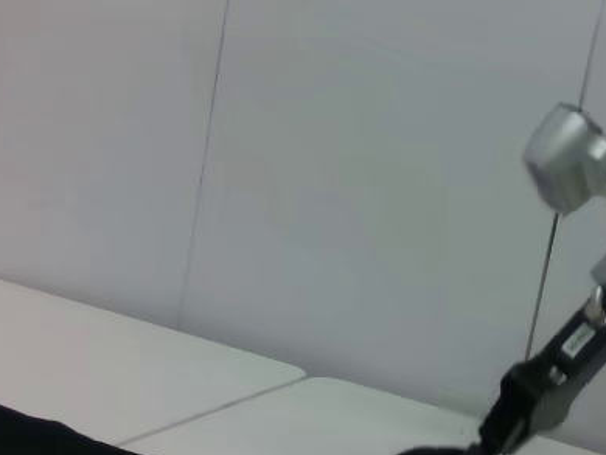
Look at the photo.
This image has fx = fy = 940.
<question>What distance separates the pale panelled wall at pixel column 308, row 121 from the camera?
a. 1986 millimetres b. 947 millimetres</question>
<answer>b</answer>
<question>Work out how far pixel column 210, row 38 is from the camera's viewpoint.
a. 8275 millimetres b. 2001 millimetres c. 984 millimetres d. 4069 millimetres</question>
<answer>c</answer>
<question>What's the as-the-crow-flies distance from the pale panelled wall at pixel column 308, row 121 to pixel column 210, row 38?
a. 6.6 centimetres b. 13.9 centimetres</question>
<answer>b</answer>
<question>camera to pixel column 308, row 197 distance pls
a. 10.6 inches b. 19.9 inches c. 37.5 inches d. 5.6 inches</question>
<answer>c</answer>
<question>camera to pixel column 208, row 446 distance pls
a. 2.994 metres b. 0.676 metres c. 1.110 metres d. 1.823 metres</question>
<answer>b</answer>
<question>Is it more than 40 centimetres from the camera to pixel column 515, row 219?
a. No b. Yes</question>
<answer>b</answer>
